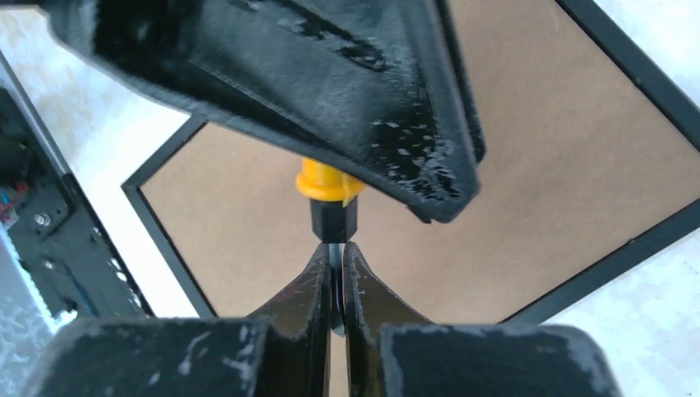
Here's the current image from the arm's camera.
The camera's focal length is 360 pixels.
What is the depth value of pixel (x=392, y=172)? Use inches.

Around 2.9 in

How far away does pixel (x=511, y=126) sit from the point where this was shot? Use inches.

Around 11.3 in

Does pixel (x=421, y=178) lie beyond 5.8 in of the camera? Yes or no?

No

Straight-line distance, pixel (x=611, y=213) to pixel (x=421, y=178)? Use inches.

Around 10.7 in

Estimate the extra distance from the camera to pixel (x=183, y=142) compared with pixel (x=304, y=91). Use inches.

Around 12.2 in

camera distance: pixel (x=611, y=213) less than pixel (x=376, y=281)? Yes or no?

No

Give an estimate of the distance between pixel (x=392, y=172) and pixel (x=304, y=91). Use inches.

Around 0.9 in

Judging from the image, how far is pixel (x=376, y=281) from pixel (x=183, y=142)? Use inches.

Around 13.5 in

